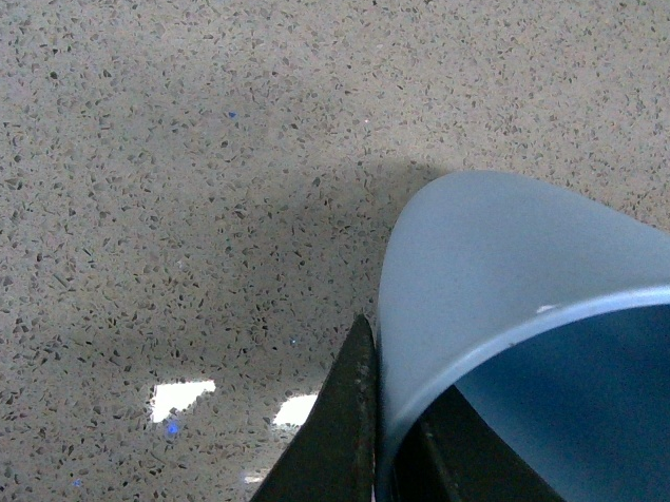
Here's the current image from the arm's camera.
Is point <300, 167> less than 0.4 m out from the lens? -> Yes.
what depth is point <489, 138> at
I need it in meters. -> 0.193
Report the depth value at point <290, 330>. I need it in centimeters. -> 16.7
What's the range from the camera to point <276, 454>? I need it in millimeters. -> 162
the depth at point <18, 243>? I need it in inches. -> 5.9
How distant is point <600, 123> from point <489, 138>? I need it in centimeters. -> 6.4
